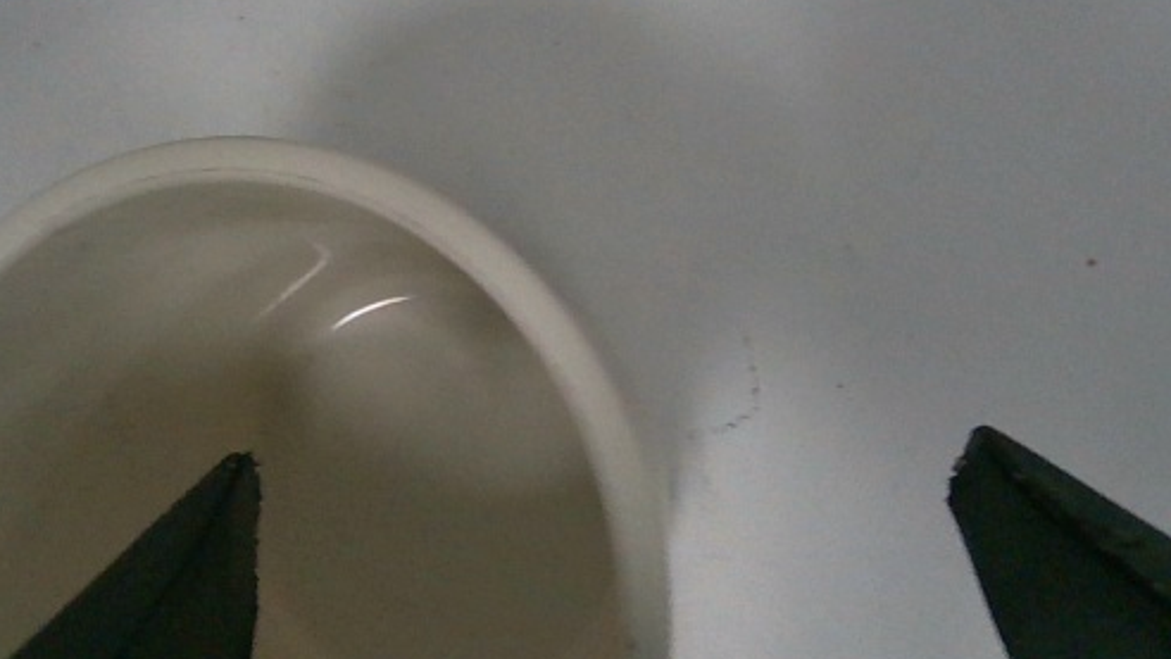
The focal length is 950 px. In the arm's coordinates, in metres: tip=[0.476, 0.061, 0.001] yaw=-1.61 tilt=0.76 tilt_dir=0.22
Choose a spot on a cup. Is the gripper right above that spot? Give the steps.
Cup: at (431, 603)
Where the gripper would land: (563, 459)
Gap right in the image ≈ -0.035 m
Gap up in the image ≈ -0.027 m
Image right, in the arm's axes = (cos(yaw), sin(yaw)) = (cos(-1.61), sin(-1.61)) = (-0.039, -0.999)
Image up, in the arm's axes = (-sin(yaw), cos(yaw)) = (0.999, -0.039)
Move = gap right × image right + gap up × image up = -0.035 × (-0.039, -0.999) + (-0.027) × (0.999, -0.039) = (-0.026, 0.036) m
Target = tip + move = (0.476, 0.061) + (-0.026, 0.036) = (0.450, 0.097) m
Length of the move = √((-0.026)² + 0.036²) = 0.044 m
Lined up (within 0.02 m)? 0.044 ≥ 0.02, so no
